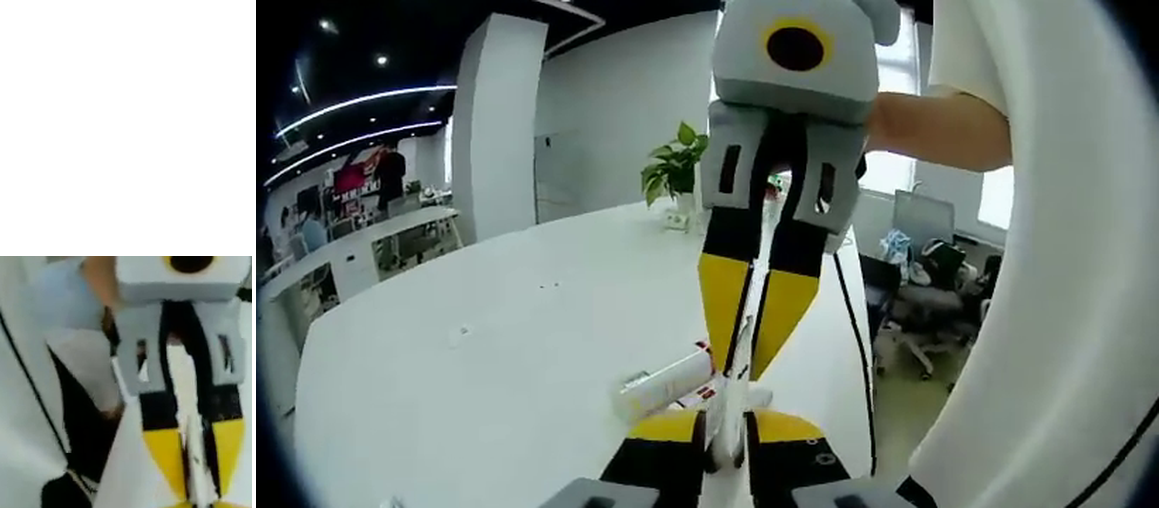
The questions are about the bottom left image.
The real-world distance between point <158, 348> and point <184, 278> is approximately 4.4cm.
Relative to the camera, point <183, 376> sits at a depth of 38.0cm.
Measured from the camera, the farther of point <131, 372> and point <192, 379> is point <192, 379>.
In the depth comparison of point <184, 278> and point <158, 348>, the closer one is point <184, 278>.
In the real scene, point <183, 376> and point <223, 367> are separated by 24.1cm, point to point.
From the viewpoint of this photo, point <200, 316> is 14.8cm away.
In camera coordinates, point <223, 367> has a depth of 14.1cm.
